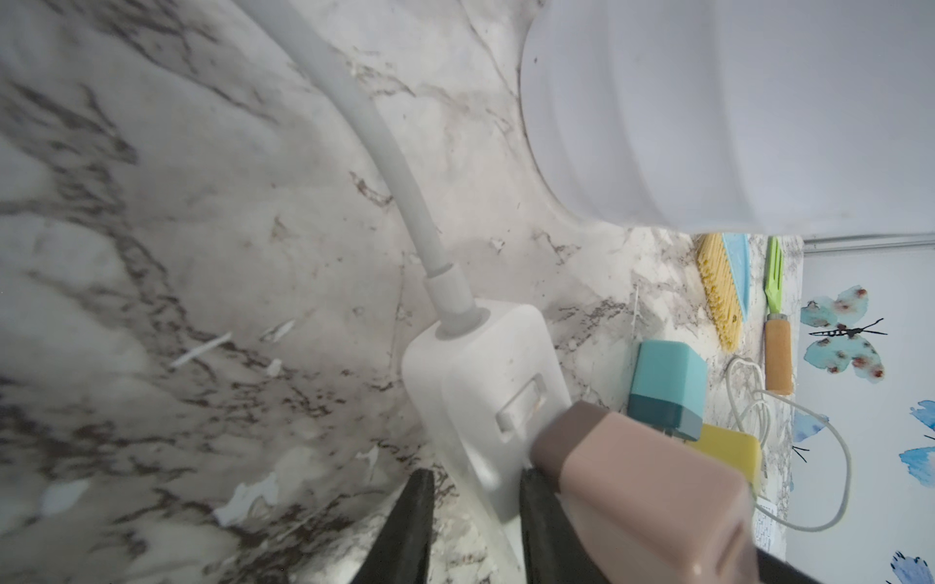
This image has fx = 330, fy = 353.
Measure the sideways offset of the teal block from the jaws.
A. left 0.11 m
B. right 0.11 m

B

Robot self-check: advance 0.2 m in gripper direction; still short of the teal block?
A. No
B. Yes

A

